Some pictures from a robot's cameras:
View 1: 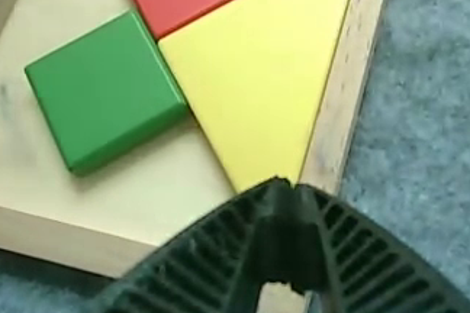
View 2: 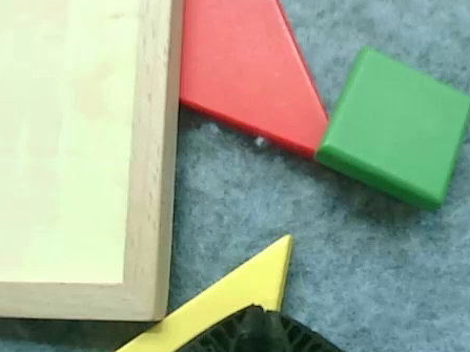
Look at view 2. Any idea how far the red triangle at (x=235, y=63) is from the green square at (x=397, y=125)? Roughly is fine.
2 inches
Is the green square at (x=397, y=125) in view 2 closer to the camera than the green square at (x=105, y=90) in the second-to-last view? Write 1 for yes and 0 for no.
1
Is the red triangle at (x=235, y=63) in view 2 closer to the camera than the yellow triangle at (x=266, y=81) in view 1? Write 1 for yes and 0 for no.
1
